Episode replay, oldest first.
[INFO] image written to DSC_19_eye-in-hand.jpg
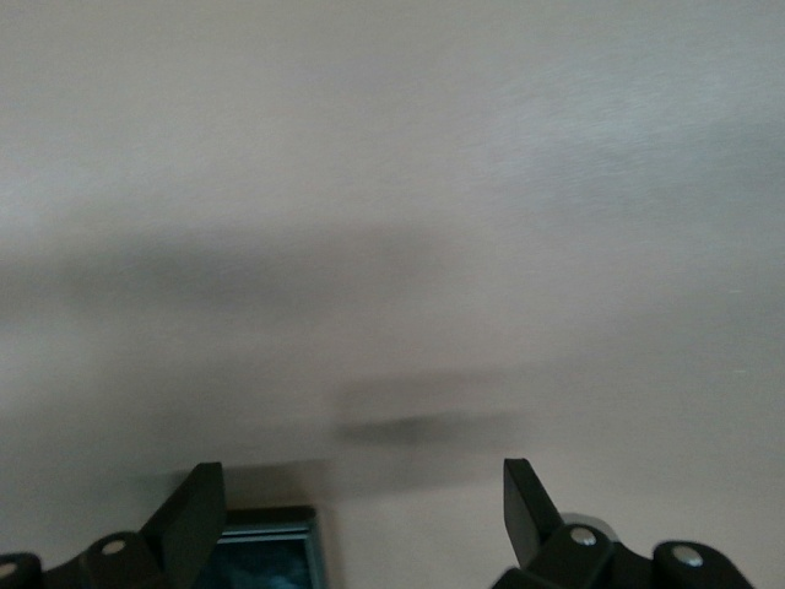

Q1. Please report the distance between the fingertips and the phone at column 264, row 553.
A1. 7.2 centimeters.

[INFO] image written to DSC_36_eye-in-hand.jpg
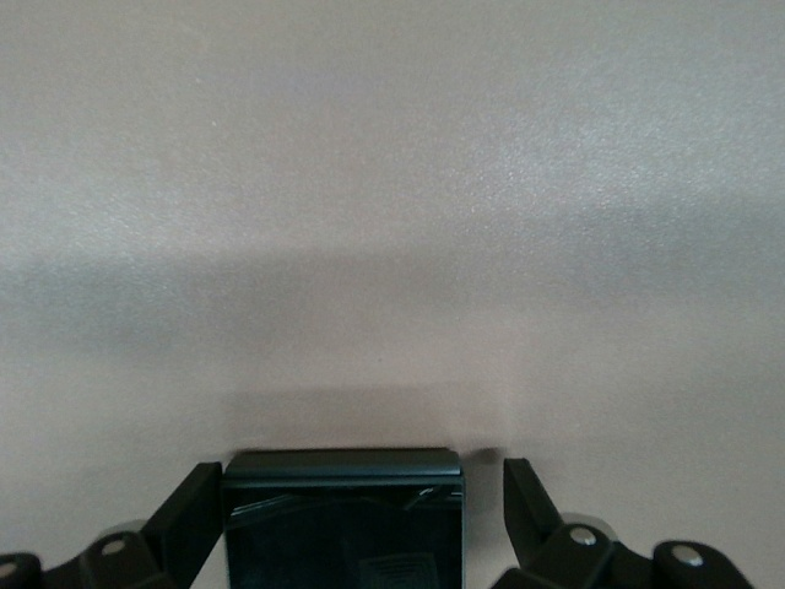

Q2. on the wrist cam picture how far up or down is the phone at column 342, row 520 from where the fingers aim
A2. 0.3 centimeters down.

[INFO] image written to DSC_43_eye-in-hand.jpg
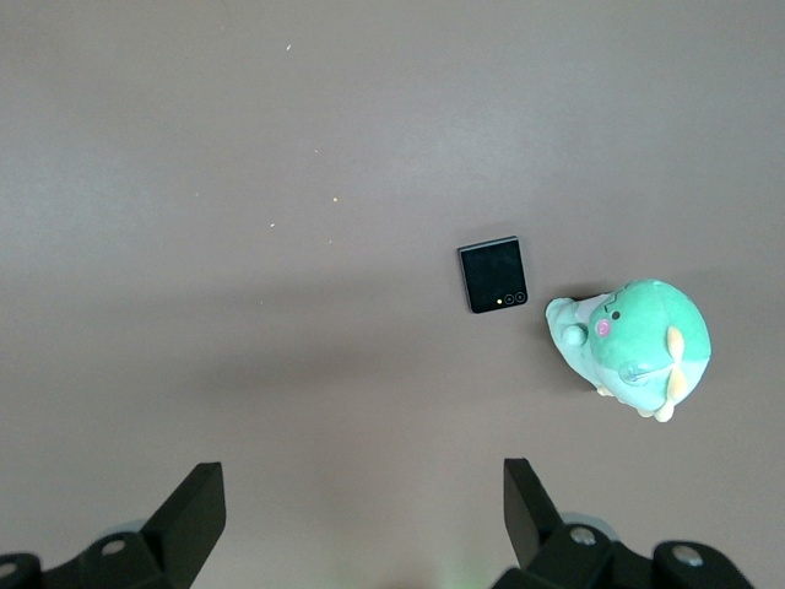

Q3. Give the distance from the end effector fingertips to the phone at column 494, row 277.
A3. 43.7 centimeters.

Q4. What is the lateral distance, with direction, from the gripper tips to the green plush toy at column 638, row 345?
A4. 23.2 centimeters right.

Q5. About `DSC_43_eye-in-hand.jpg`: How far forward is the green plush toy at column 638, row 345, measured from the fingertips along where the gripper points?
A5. 26.0 centimeters.

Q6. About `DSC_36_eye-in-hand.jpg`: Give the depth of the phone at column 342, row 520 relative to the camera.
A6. 13.8 centimeters.

